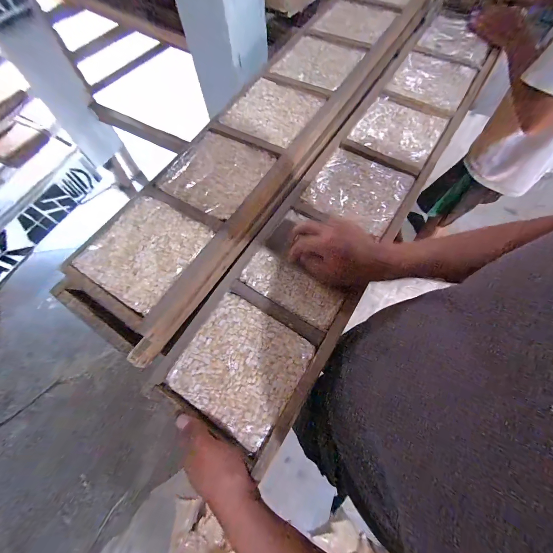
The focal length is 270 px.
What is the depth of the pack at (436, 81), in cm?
63.9
